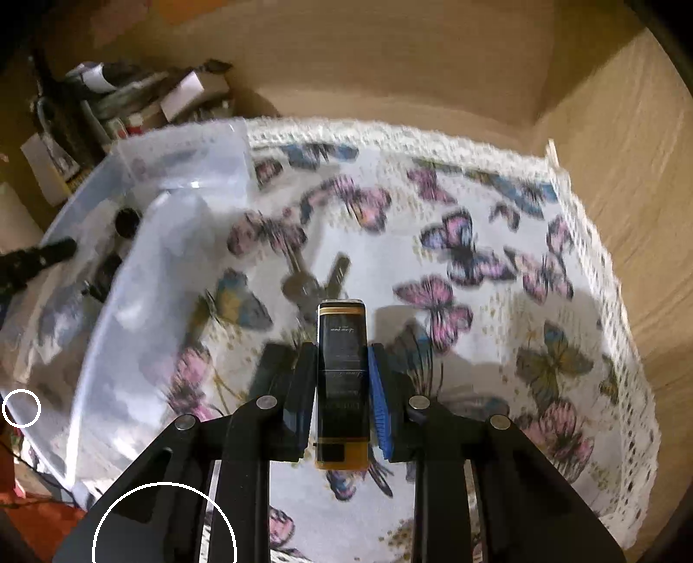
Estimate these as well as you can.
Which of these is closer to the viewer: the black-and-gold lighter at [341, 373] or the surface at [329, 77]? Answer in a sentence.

Checking the black-and-gold lighter at [341, 373] against the surface at [329, 77], the one with less depth is the black-and-gold lighter at [341, 373].

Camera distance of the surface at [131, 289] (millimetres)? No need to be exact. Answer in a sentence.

The camera depth at the surface at [131, 289] is 134 millimetres.

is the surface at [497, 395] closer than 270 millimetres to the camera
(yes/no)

yes

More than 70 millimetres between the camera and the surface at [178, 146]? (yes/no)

yes

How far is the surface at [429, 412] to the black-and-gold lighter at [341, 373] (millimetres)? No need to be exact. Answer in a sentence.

The 3D distance between the surface at [429, 412] and the black-and-gold lighter at [341, 373] comes to 45 millimetres.

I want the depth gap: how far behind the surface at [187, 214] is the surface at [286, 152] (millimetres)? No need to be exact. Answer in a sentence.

From the viewpoint, the surface at [286, 152] is farther than the surface at [187, 214] by approximately 90 millimetres.

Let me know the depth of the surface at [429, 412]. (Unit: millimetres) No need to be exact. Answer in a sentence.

Measured from the camera, the surface at [429, 412] is 72 millimetres away.

